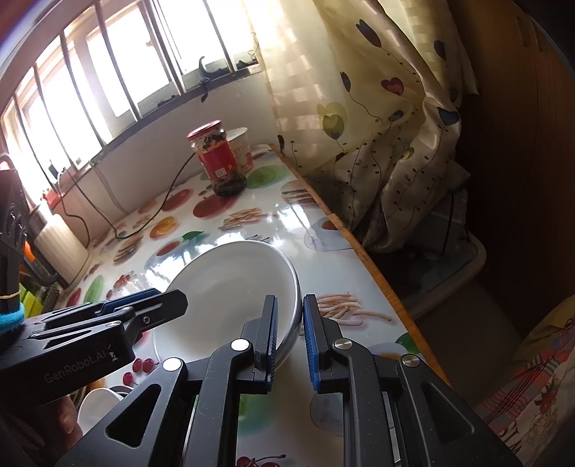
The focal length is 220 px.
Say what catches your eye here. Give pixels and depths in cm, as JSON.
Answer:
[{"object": "bowl", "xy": [223, 280], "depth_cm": 16.4}]

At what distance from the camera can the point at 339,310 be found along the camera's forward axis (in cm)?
17.9

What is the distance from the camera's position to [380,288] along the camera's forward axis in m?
0.182

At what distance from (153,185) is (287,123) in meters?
0.414

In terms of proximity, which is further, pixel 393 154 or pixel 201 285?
pixel 393 154

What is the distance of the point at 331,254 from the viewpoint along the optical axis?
225 mm

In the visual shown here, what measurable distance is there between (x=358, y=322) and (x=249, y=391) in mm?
123

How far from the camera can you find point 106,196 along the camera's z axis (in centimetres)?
50.2

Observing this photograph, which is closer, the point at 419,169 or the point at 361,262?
the point at 361,262

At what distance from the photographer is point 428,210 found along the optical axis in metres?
0.401

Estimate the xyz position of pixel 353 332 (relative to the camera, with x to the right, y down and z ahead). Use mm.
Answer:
(53, 70, 161)

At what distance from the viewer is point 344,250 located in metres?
0.223

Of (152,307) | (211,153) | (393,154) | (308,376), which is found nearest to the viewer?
(152,307)

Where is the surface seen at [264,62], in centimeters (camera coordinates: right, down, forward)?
(-4.9, -39.7, 35.9)

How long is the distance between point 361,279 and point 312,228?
9.3 cm

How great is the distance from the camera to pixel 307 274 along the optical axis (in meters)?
0.217

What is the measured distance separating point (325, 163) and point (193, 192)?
30.8cm

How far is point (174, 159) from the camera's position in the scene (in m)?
0.521
